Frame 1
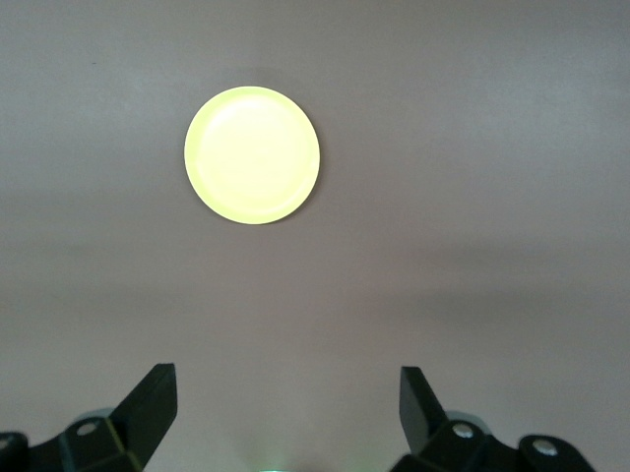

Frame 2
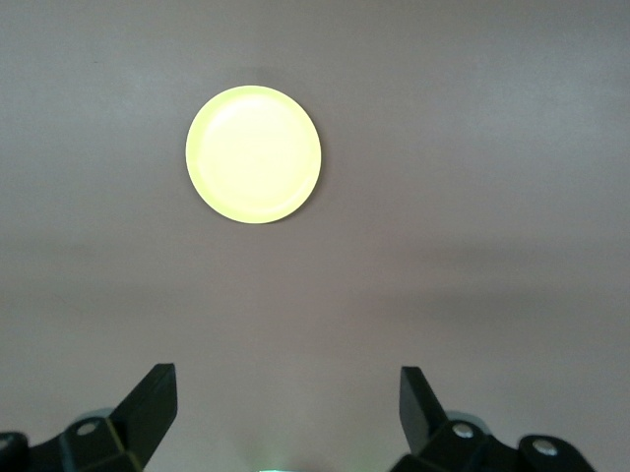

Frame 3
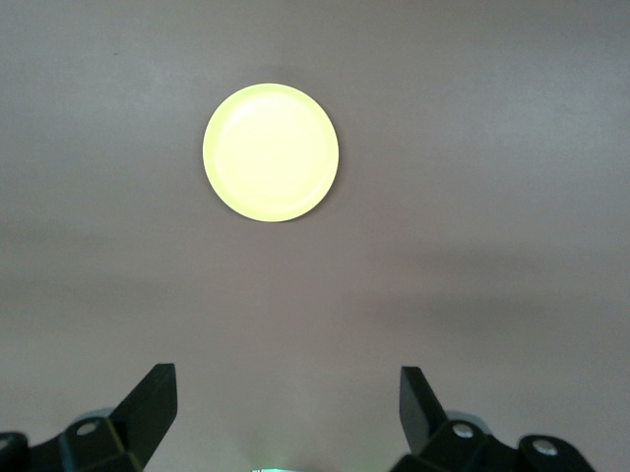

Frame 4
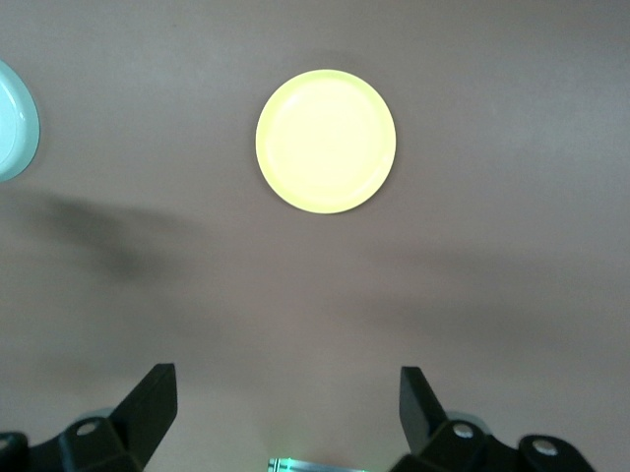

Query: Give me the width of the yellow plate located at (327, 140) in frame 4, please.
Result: It measures about 18.7 cm.
